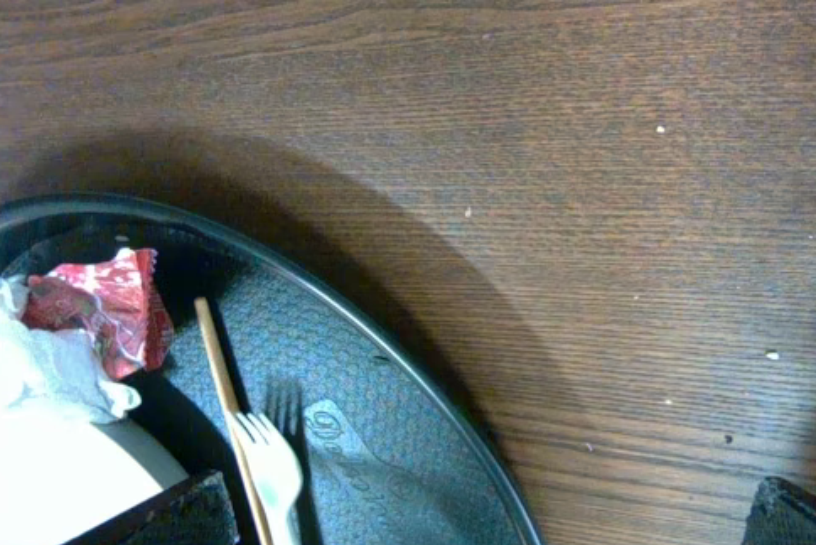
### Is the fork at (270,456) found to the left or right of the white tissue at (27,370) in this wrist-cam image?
right

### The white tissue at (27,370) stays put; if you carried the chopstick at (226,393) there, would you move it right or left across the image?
left

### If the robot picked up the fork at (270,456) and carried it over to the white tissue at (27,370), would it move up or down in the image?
up

